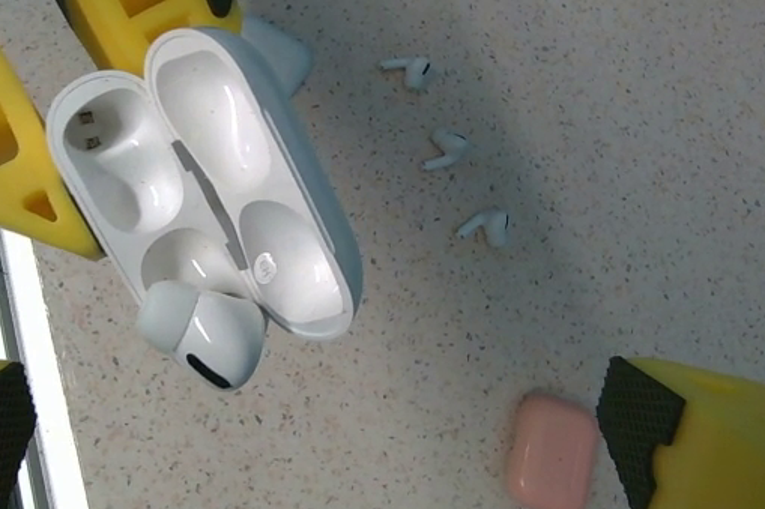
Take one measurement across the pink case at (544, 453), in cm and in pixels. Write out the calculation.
Physical size ≈ 4.5 cm
Edge pixels: (511, 447), (595, 464)
Size in the image = √((595 - 511)² + (464 - 447)²) = 86 px
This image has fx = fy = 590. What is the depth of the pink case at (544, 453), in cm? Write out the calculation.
Depth = focal length × physical size / size in the image = 590 × 4.5 / 86 = 30.9 cm
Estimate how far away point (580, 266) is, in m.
0.364
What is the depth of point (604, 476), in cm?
33.1
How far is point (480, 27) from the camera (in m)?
0.404
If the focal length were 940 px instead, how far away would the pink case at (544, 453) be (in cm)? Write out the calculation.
Depth = focal length × physical size / size in the image = 940 × 4.5 / 86 = 49.2 cm
